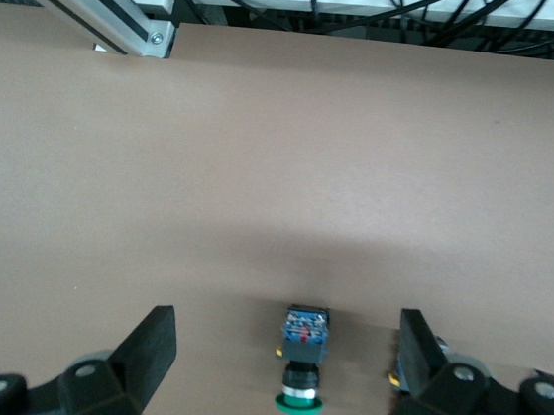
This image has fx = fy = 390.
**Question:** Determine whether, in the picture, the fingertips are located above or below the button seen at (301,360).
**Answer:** above

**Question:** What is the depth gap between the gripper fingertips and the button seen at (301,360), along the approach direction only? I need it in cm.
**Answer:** 12.5 cm

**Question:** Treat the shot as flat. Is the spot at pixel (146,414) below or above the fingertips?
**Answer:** below

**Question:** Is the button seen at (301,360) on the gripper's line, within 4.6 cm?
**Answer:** nope

